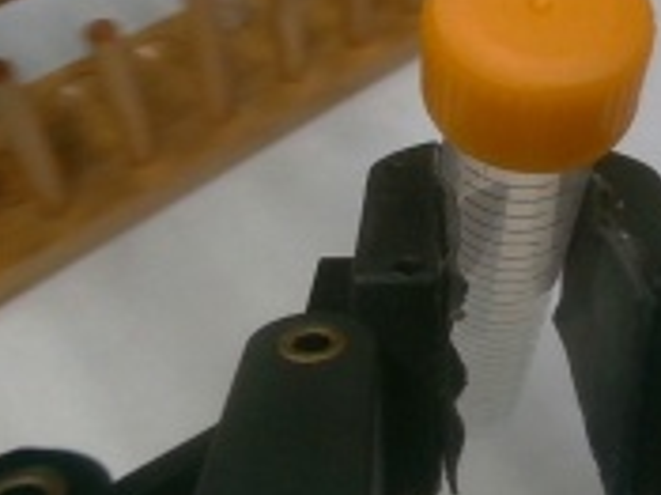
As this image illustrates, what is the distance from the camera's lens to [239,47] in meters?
0.31

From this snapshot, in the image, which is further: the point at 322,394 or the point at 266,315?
the point at 266,315

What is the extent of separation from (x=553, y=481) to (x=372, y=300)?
0.571ft

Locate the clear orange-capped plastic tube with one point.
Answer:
(530,175)

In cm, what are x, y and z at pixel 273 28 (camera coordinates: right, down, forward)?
(-1.9, -7.4, 27.6)

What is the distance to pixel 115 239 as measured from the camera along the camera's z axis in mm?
280

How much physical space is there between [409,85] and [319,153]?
1.90 inches

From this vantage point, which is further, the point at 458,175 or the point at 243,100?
the point at 243,100

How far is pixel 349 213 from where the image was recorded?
0.28 metres

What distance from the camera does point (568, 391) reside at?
0.795 feet

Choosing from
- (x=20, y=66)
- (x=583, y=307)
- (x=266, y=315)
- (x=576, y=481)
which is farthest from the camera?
(x=20, y=66)

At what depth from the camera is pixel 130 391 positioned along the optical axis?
250 mm

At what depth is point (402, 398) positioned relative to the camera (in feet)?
0.26

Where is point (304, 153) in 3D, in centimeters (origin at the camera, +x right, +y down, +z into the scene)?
(-0.9, -3.4, 29.7)

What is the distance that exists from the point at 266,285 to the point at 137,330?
0.04 m

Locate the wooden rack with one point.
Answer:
(96, 77)

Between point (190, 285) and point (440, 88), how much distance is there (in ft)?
0.71

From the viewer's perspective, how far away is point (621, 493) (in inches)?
3.19

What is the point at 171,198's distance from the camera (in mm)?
283
